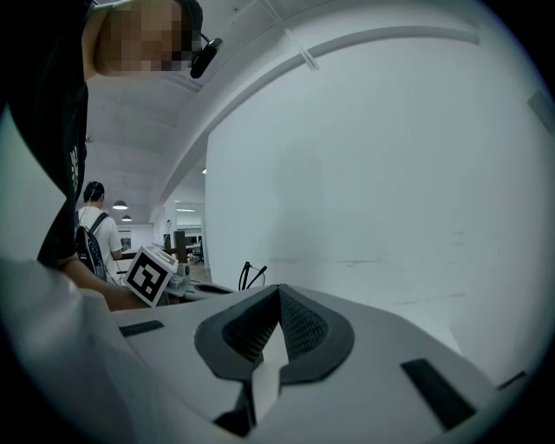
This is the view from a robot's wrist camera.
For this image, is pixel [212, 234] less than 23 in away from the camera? No
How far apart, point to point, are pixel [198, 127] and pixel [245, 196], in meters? 1.204 m
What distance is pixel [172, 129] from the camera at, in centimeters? 209.3 cm
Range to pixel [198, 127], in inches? 43.9 in
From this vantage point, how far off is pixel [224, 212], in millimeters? 810 mm
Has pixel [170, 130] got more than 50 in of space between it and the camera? Yes
